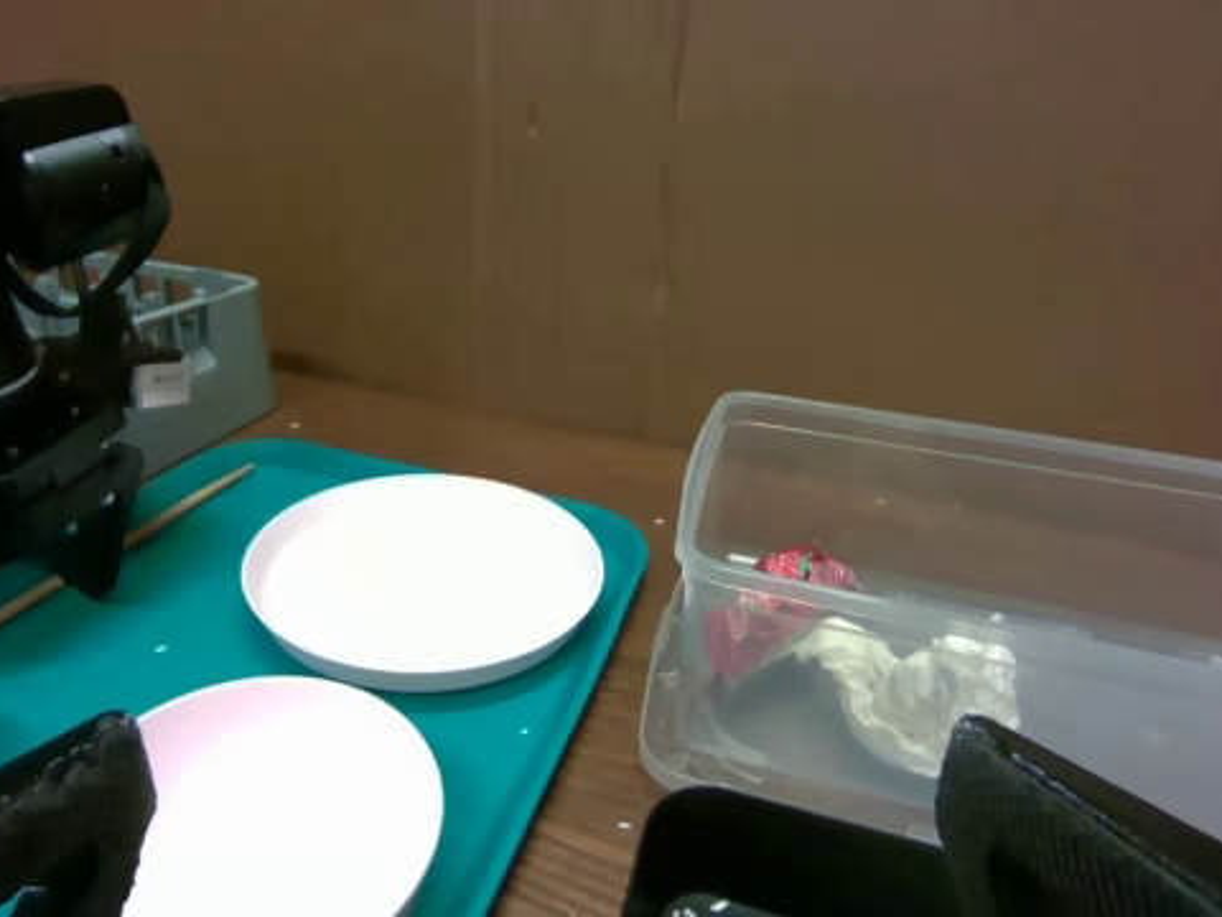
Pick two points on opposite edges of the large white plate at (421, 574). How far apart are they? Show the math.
Physical size ≈ 18.0 cm
Edge pixels: (243, 582), (602, 582)
Size in the image = 602 - 243 = 359 px
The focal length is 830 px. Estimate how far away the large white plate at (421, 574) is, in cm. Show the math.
Depth = focal length · physical size / size in the image = 830 · 18.0 / 359 = 41.6 cm
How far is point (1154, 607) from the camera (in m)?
0.409
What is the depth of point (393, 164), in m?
0.632
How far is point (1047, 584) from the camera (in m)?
0.424
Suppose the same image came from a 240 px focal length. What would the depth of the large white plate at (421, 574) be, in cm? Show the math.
Depth = focal length · physical size / size in the image = 240 · 18.0 / 359 = 12.0 cm
